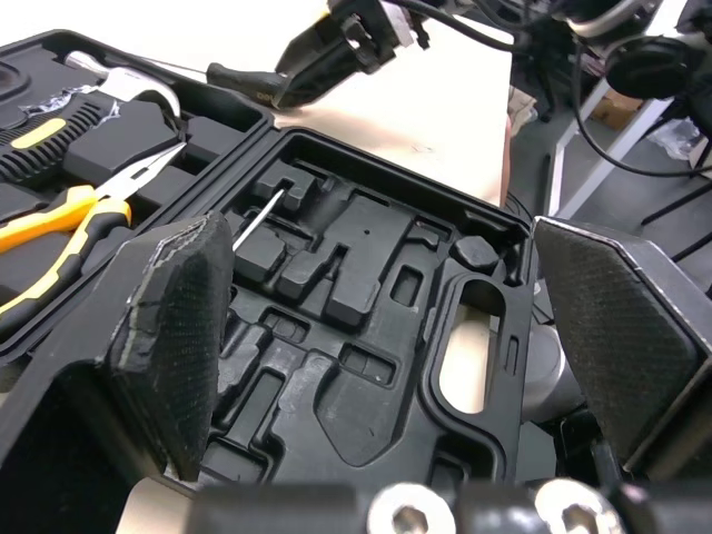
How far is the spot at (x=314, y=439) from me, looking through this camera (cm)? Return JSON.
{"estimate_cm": 17.7}
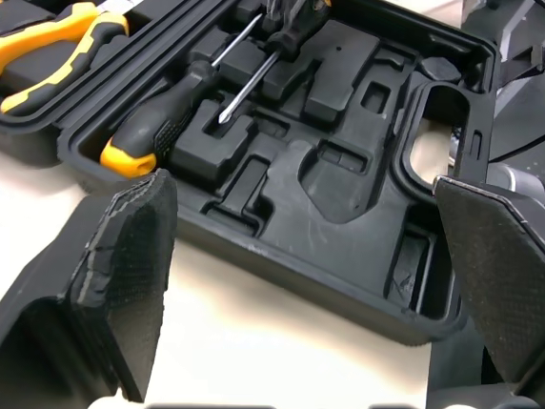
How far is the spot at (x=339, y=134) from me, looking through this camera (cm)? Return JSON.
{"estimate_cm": 21.8}
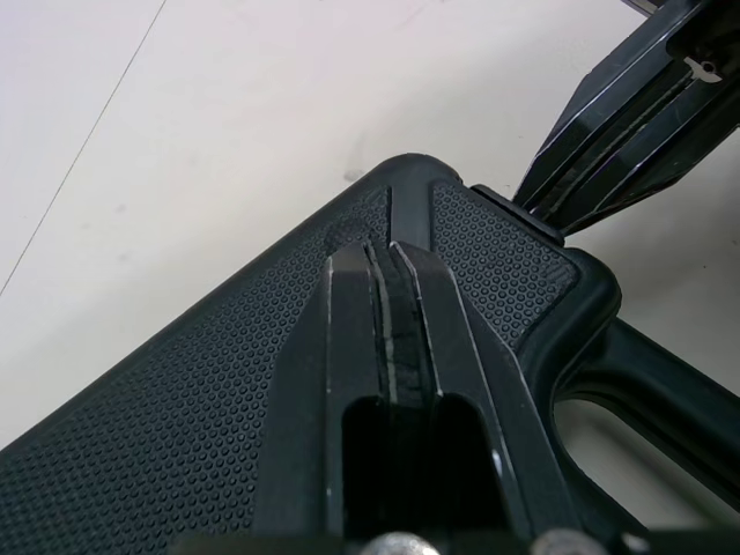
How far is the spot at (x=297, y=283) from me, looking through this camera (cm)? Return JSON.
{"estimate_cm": 11.5}
